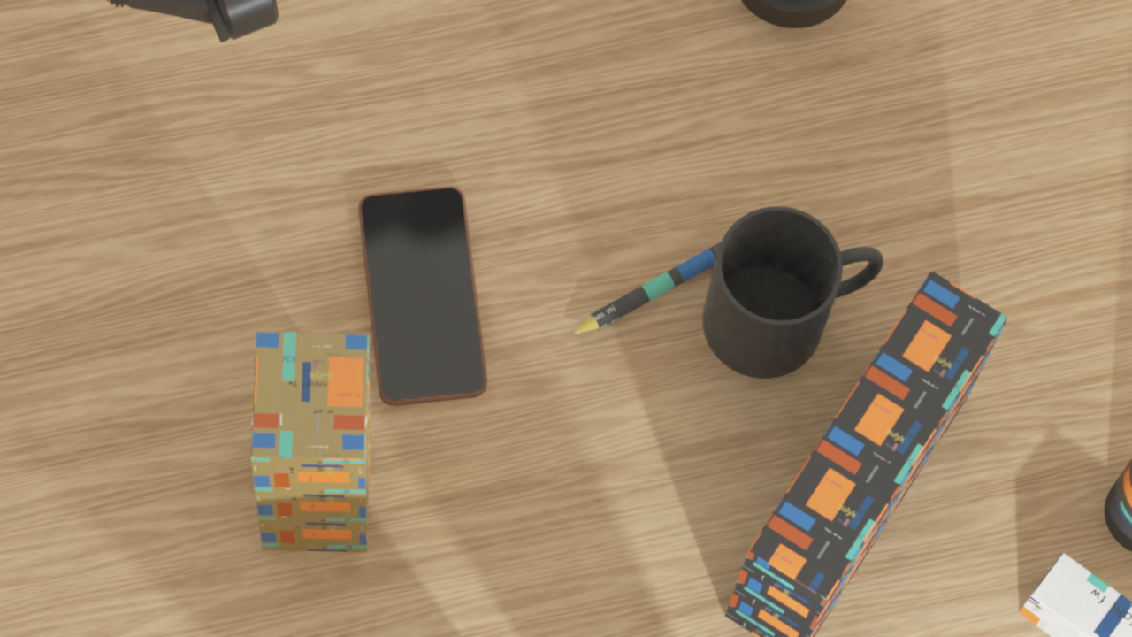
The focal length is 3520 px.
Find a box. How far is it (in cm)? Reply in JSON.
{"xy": [311, 441], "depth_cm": 213.7}
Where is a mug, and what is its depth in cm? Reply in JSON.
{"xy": [777, 286], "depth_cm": 240.5}
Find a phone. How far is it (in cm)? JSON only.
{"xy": [422, 295], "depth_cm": 238.6}
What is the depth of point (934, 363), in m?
2.223
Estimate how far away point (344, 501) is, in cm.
221.9
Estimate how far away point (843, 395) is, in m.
2.386
